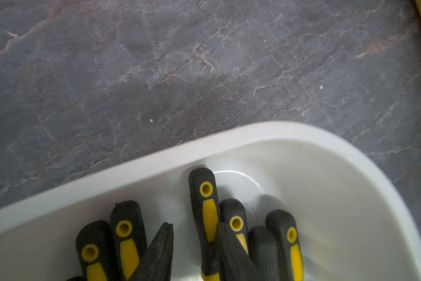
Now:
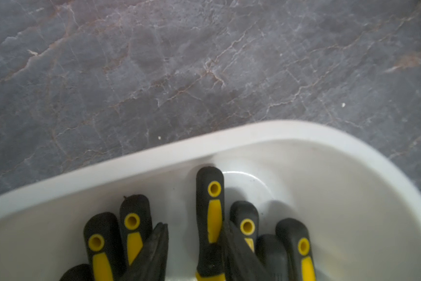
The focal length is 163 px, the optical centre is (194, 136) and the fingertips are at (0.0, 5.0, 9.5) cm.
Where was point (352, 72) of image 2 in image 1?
[328, 57]
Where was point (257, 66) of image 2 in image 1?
[243, 51]
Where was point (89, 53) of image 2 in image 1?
[75, 36]
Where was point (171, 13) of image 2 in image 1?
out of view
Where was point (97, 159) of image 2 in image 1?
[87, 144]
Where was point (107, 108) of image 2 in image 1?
[97, 92]
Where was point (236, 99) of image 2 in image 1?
[225, 82]
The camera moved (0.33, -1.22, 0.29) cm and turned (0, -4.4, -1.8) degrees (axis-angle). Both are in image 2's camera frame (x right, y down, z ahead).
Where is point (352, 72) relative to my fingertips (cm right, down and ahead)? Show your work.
Same point in image 1: (328, 57)
Lens distortion: small, but non-square pixels can throw off triangulation
Depth ≈ 12.4 cm
Right of the camera ≈ 12.1 cm
Down from the camera ≈ -4.6 cm
Offset = (right, down, depth) − fingertips = (12.1, -4.6, 12.4) − (0.0, 5.0, 9.5) = (12.1, -9.6, 2.9) cm
Would the fingertips close on that exact spot? no
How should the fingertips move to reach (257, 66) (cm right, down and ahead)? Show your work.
Same point in image 1: (243, 51)
Lens distortion: small, but non-square pixels can throw off triangulation
Depth ≈ 12.2 cm
Right of the camera ≈ 4.8 cm
Down from the camera ≈ -4.9 cm
Offset = (right, down, depth) − fingertips = (4.8, -4.9, 12.2) − (0.0, 5.0, 9.5) = (4.8, -9.9, 2.7) cm
Would the fingertips close on that exact spot? no
